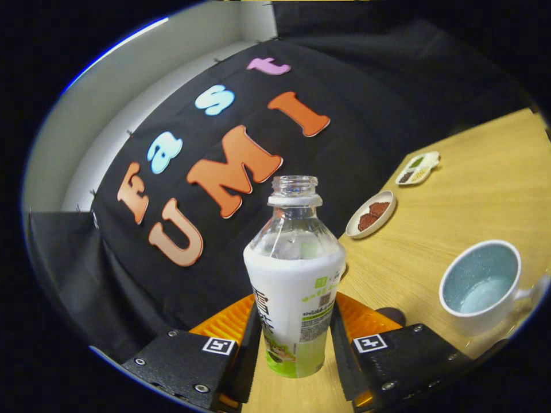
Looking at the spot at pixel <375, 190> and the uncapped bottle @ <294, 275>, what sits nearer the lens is the uncapped bottle @ <294, 275>.
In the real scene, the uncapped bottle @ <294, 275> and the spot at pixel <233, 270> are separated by 28.1 inches, point to point.
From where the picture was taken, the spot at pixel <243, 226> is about 28.3 inches away.
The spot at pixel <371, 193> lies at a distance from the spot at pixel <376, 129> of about 13.9 inches.
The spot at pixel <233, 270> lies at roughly 28.3 inches from the camera.
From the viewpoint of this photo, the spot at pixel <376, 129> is 27.7 inches away.
